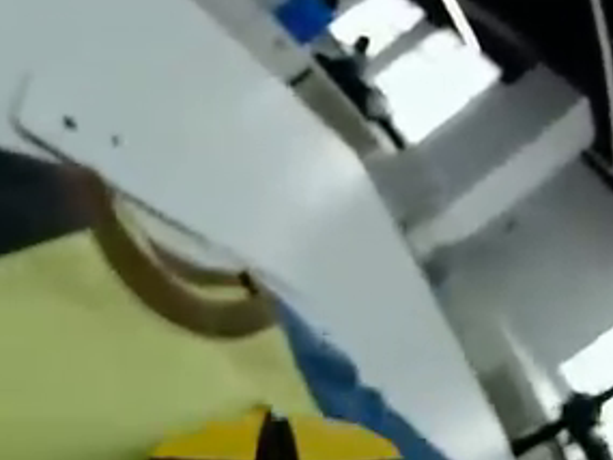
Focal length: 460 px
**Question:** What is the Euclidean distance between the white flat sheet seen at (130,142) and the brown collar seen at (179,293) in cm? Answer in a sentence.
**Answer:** Taking depth into account, the white flat sheet seen at (130,142) and the brown collar seen at (179,293) are 11.7 centimetres apart.

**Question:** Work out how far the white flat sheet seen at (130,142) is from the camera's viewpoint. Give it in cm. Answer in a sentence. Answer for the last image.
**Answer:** The range from the camera to the white flat sheet seen at (130,142) is 25.9 centimetres.

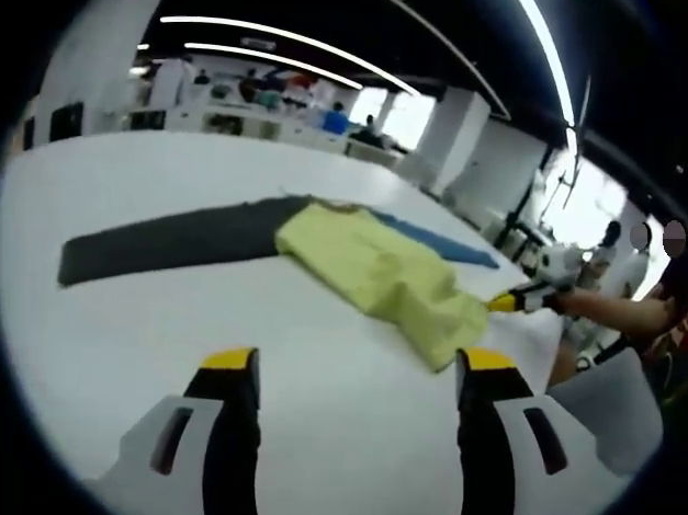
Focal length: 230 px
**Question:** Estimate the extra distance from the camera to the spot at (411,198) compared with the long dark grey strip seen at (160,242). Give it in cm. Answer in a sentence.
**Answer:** Seen from the camera, the spot at (411,198) lies further off than the long dark grey strip seen at (160,242) by about 61.0 centimetres.

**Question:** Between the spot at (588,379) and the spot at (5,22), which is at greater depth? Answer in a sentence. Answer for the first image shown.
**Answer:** Measured from the camera, the farther of the spot at (588,379) and the spot at (5,22) is the spot at (588,379).

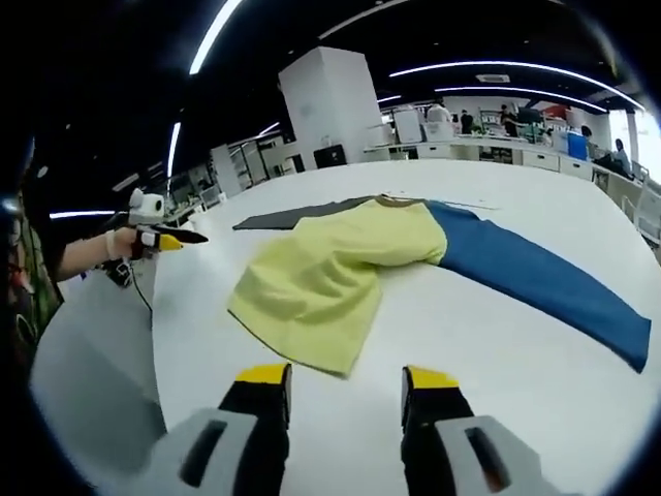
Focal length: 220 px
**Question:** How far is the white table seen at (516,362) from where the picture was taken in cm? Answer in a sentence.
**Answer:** The white table seen at (516,362) appears at a camera distance of 11.5 centimetres.

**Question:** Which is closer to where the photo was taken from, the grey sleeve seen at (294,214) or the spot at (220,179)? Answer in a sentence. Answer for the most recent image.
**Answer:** The nearer to the camera, of the grey sleeve seen at (294,214) and the spot at (220,179), is the grey sleeve seen at (294,214).

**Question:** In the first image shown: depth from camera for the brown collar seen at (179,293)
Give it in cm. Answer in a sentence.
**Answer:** The z-distance from the camera to the brown collar seen at (179,293) is 19.3 centimetres.

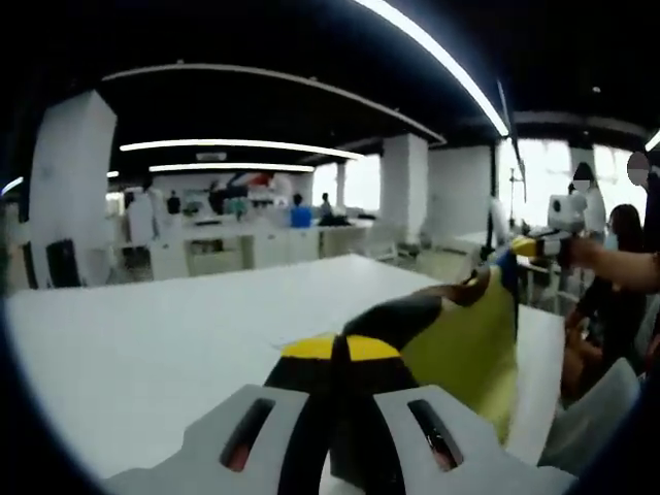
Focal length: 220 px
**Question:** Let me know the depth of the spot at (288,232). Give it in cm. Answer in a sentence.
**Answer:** From the lens, the spot at (288,232) is about 238.9 centimetres away.

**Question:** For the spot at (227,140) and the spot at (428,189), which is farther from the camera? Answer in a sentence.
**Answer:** Comparing the spot at (227,140) with the spot at (428,189), the object at greater depth is the spot at (428,189).

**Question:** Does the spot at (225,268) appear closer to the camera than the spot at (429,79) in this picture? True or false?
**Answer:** False.

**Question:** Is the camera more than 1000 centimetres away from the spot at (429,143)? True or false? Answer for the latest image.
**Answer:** False.

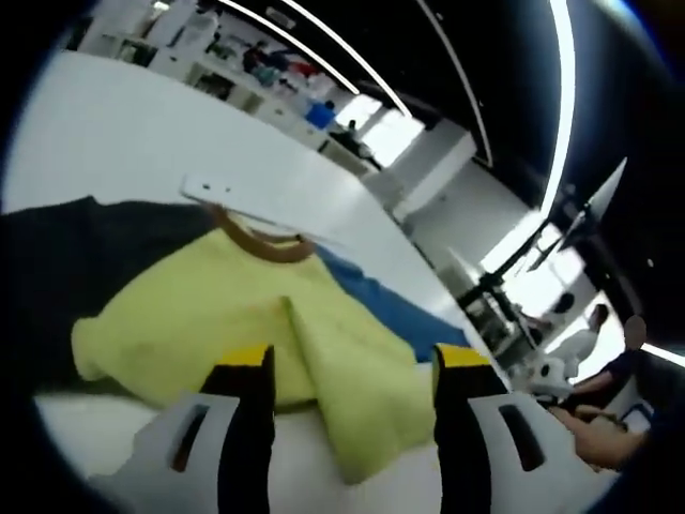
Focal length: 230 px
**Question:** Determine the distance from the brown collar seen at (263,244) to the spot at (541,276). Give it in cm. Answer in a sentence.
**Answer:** The actual distance between the brown collar seen at (263,244) and the spot at (541,276) is close to 459.5 centimetres.

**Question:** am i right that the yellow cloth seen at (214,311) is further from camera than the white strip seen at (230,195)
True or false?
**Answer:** False.

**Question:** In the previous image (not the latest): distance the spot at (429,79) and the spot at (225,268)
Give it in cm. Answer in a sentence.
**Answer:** The Euclidean distance from the spot at (429,79) to the spot at (225,268) measures 426.0 centimetres.

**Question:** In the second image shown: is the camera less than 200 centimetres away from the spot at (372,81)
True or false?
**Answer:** False.

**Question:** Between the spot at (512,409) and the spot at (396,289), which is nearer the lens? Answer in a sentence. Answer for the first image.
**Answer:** In the depth comparison of the spot at (396,289) and the spot at (512,409), the closer one is the spot at (396,289).

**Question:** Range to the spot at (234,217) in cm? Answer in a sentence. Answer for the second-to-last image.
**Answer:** The z-distance from the camera to the spot at (234,217) is 484.0 centimetres.

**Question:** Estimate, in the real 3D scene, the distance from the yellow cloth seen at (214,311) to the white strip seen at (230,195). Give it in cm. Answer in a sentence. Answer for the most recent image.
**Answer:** Going straight from the yellow cloth seen at (214,311) to the white strip seen at (230,195) covers 17.2 centimetres.

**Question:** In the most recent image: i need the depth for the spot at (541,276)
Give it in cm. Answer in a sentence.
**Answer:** The estimated depth of the spot at (541,276) from the camera is 307.5 centimetres.

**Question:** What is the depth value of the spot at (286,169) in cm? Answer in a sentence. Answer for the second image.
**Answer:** In camera coordinates, the spot at (286,169) has a depth of 61.4 centimetres.

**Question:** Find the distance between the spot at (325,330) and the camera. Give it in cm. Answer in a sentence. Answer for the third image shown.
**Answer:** The spot at (325,330) sits 19.5 centimetres from the camera.

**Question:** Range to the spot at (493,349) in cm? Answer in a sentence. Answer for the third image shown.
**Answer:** Seen from the camera, the spot at (493,349) lies at a depth of 13.3 centimetres.

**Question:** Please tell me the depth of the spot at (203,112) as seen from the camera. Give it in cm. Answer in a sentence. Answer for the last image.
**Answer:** The camera sees the spot at (203,112) at a depth of 37.1 centimetres.

